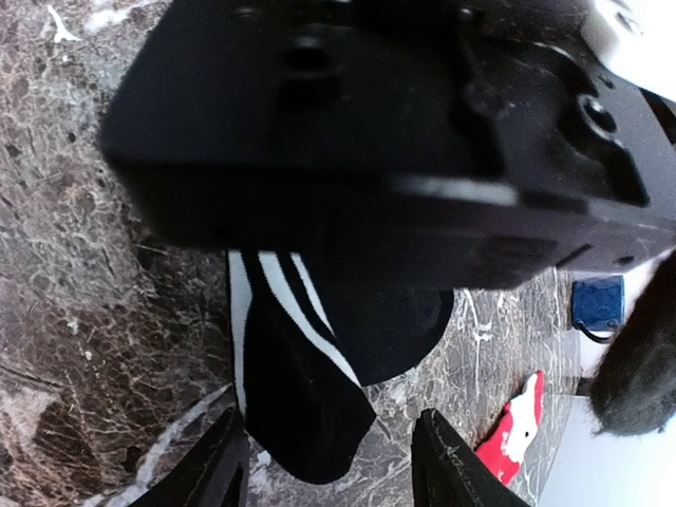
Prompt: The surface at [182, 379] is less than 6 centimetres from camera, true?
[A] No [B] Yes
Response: A

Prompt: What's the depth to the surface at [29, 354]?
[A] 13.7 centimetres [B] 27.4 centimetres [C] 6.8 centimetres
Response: C

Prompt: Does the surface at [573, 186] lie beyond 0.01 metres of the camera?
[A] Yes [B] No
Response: A

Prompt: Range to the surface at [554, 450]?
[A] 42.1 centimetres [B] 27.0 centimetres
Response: A

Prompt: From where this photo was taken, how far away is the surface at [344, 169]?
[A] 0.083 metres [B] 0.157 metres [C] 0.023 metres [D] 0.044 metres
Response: C

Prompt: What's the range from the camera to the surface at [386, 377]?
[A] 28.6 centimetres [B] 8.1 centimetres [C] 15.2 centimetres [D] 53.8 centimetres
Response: C

